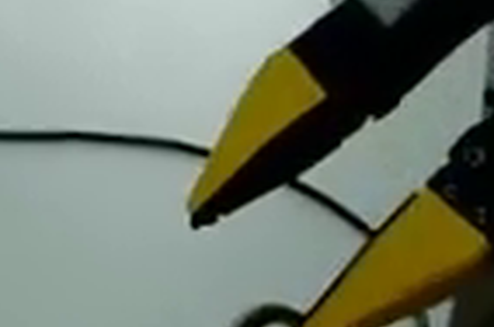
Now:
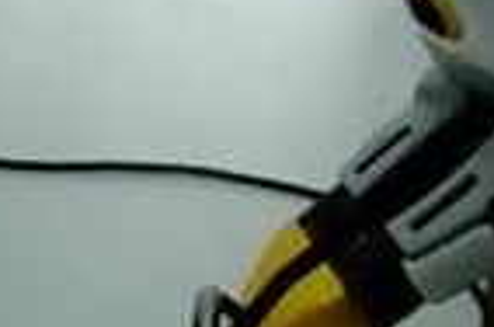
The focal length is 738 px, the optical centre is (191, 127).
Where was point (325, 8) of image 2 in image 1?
out of view
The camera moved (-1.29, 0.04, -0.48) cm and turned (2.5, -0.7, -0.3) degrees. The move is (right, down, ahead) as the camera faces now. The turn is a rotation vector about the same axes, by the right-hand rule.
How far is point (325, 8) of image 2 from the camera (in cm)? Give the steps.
Match in image 1: out of view, so can't triangulate
Depth by eye ≈ 92.5 cm
